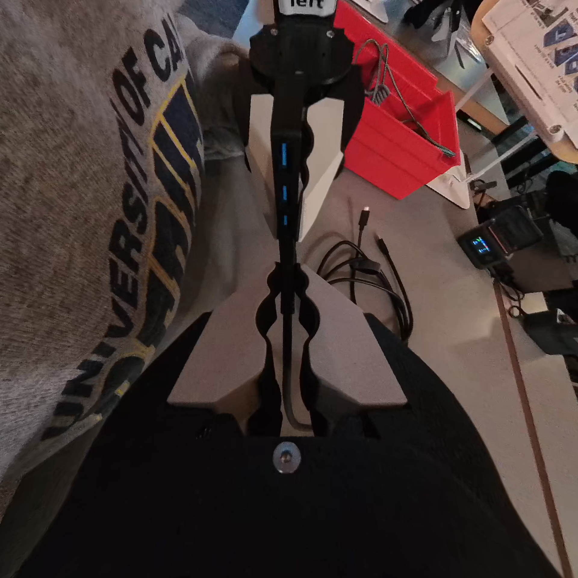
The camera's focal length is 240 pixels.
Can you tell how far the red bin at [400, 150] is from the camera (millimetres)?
352 millimetres
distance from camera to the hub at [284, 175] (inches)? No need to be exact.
4 inches
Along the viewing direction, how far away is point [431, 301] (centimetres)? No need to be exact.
38 centimetres
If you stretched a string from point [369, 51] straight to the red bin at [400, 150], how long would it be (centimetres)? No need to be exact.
21 centimetres
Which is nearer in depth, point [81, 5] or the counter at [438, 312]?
point [81, 5]
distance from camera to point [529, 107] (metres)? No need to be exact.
0.40 metres
